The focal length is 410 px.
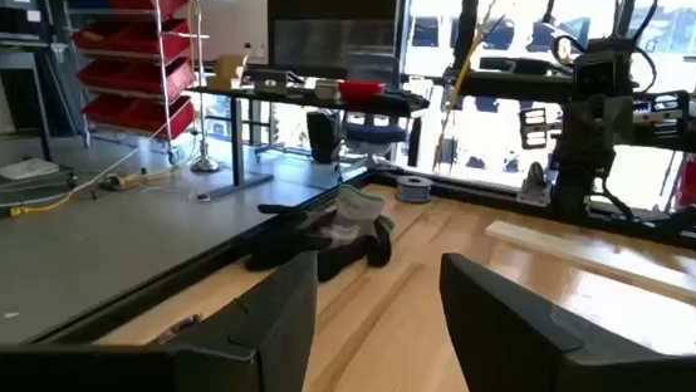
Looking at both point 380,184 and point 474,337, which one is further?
point 380,184

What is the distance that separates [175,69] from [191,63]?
150 mm

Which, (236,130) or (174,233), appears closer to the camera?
(174,233)

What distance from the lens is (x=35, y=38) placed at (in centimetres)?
267.6

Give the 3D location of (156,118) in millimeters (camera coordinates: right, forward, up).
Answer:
(-1741, 3678, 701)

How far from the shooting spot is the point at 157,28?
10.744 ft

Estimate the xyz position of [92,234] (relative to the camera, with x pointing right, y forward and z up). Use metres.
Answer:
(-1.531, 2.402, -0.230)

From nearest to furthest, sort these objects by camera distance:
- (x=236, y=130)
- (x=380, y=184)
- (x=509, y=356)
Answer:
(x=509, y=356), (x=380, y=184), (x=236, y=130)

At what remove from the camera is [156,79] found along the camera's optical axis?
3.546 meters

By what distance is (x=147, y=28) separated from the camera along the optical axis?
3.397 metres

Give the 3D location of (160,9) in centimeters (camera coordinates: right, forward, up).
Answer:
(-149.0, 321.6, 147.9)

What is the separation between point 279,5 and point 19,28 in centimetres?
189.2

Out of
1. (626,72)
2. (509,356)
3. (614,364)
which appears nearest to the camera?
(614,364)

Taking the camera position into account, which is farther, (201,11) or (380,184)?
(201,11)

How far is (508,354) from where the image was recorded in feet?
0.233

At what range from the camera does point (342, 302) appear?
419 millimetres

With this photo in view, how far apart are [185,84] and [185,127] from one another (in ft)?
1.269

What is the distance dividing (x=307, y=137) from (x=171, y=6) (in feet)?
5.036

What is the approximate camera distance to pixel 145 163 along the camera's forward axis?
373.3 cm

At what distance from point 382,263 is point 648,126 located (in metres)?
0.368

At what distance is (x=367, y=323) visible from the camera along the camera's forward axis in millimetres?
387

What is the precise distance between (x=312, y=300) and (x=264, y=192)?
3.260 meters

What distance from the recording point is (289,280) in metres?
0.084
